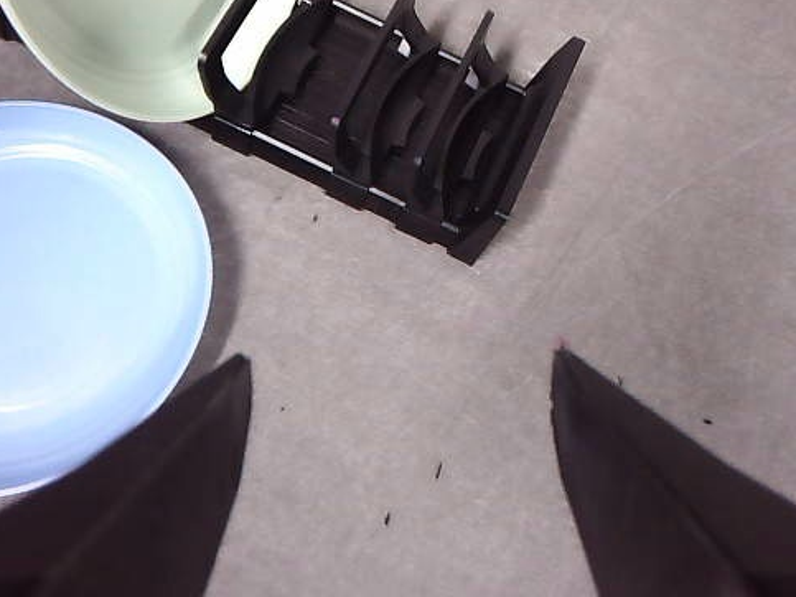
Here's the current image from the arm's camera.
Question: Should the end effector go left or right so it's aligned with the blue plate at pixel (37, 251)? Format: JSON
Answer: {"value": "left"}

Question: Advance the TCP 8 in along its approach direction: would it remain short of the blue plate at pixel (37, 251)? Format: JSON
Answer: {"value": true}

